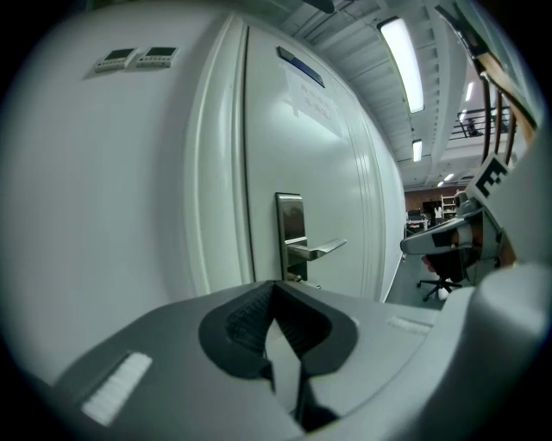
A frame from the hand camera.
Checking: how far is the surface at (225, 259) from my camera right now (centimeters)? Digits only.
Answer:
19
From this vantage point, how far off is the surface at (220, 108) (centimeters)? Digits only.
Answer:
18
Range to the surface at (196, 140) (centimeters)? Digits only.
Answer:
16
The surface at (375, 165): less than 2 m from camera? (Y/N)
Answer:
Y
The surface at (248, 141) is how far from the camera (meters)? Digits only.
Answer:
0.23
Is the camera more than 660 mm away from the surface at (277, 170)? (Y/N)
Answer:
N
